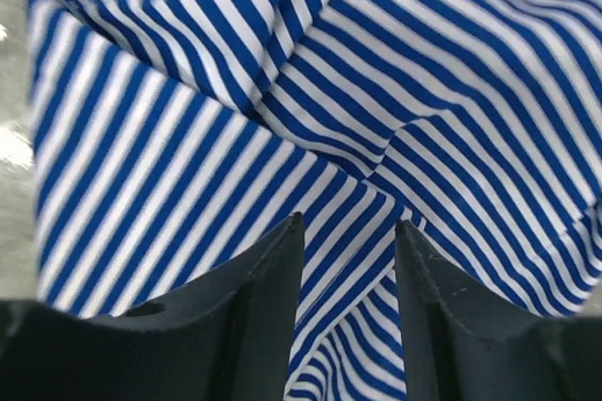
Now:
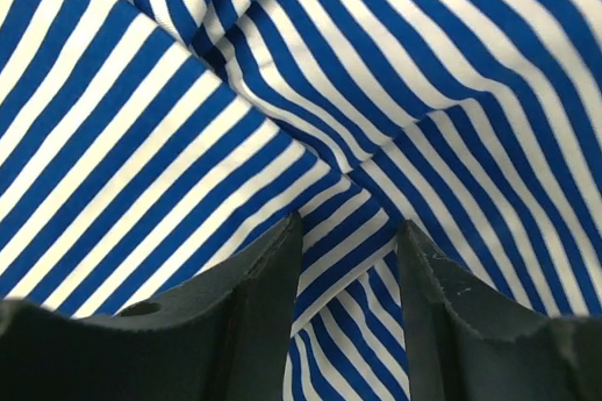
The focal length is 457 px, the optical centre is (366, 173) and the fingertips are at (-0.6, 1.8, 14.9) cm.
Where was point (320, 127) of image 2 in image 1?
[342, 148]
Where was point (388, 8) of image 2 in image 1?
[377, 57]
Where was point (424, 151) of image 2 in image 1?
[419, 151]
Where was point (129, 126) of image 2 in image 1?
[199, 181]
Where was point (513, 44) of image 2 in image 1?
[469, 69]
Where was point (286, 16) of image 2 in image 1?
[304, 77]
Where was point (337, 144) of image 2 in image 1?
[357, 157]
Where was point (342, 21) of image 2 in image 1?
[346, 72]
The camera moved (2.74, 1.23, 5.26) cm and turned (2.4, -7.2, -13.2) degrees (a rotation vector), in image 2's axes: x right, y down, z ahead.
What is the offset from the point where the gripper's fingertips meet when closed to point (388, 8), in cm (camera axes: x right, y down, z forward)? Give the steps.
Same point in image 1: (377, 57)
Lens distortion: small
With the camera's turn undone = (377, 57) rotated by (-2.4, 7.2, 13.2) degrees = (458, 88)
Parallax in y = 88 - 8 = 80 px
Pixels from centre = 88 - 173 = -85 px
Depth = (focal length * move down - pixels from centre * move ahead) / parallax = (457 * 1.23 - (-85) * 5.26) / 80 = (562.11 - (-447.1)) / 80 = 1009.21 / 80 = 12.6 cm
Right of the camera = (x - centre x) * depth / focal length = (388 - 366) * 12.6 / 457 = 0.6 cm
Down from the camera = (y - centre y) * depth / focal length = (8 - 173) * 12.6 / 457 = -4.5 cm
Offset = (right, down, depth) - fingertips = (0.6, -4.5, 12.6) - (-0.6, 1.8, 14.9) = (1.2, -6.3, -2.3) cm
Between the fingers? no
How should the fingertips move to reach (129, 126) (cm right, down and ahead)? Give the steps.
Same point in image 1: (199, 181)
Lens distortion: small
With the camera's turn undone = (199, 181) rotated by (-2.4, 7.2, 13.2) degrees = (261, 169)
Parallax in x = 261 - 129 = 132 px
Pixels from centre = 261 - 366 = -105 px
Depth = (focal length * move right - pixels from centre * move ahead) / parallax = (457 * 2.74 - (-105) * 5.26) / 132 = (1252.18 - (-552.3)) / 132 = 1804.48 / 132 = 13.7 cm
Right of the camera = (x - centre x) * depth / focal length = (129 - 366) * 13.7 / 457 = -7.1 cm
Down from the camera = (y - centre y) * depth / focal length = (126 - 173) * 13.7 / 457 = -1.4 cm
Offset = (right, down, depth) - fingertips = (-7.1, -1.4, 13.7) - (-0.6, 1.8, 14.9) = (-6.5, -3.2, -1.2) cm
Between the fingers? no
